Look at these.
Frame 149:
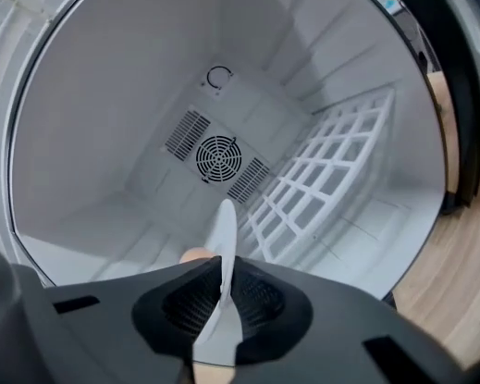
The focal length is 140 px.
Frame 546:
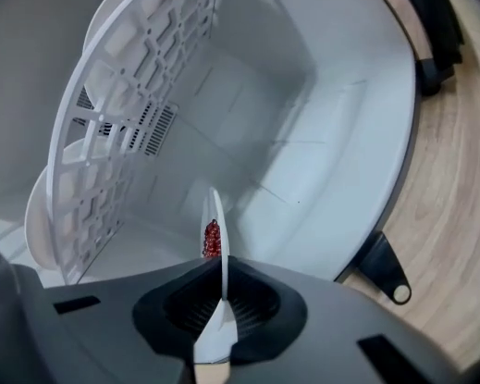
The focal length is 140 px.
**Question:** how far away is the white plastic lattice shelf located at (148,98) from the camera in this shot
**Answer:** About 11.5cm

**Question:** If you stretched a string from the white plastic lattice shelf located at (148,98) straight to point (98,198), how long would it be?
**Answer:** About 11.9cm

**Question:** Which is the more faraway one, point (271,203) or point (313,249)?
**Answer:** Point (271,203)

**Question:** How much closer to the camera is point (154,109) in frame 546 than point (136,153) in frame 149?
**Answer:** 7.1cm

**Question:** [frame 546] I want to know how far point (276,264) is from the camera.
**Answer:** About 10.7cm

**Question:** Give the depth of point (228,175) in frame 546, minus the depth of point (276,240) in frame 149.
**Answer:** 11.9cm

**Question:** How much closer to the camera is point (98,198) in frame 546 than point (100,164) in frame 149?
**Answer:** 3.9cm

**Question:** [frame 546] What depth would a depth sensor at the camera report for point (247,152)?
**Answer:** About 23.7cm

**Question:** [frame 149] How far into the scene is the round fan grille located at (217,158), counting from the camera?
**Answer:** About 23.9cm

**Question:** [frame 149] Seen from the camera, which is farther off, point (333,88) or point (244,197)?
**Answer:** Point (244,197)

